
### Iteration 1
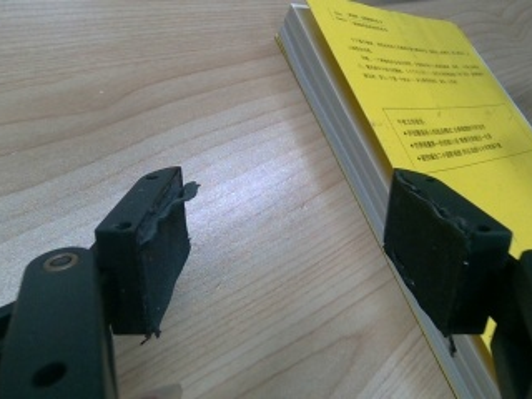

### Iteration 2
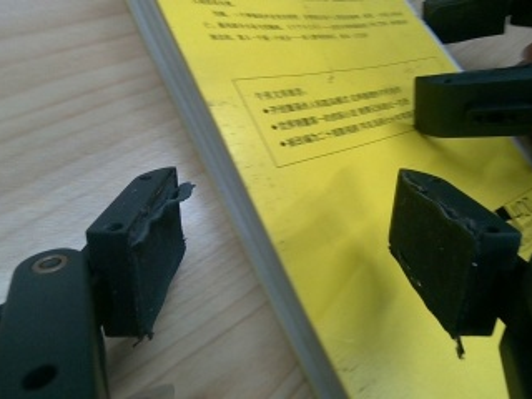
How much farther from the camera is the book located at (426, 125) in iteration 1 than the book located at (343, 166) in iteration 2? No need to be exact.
5 cm.

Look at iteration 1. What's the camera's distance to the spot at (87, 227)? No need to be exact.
12 cm.

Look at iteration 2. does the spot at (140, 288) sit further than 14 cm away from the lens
Nope.

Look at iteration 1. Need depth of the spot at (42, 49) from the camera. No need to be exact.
14 cm.

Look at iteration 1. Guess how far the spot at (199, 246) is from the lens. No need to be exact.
13 cm.

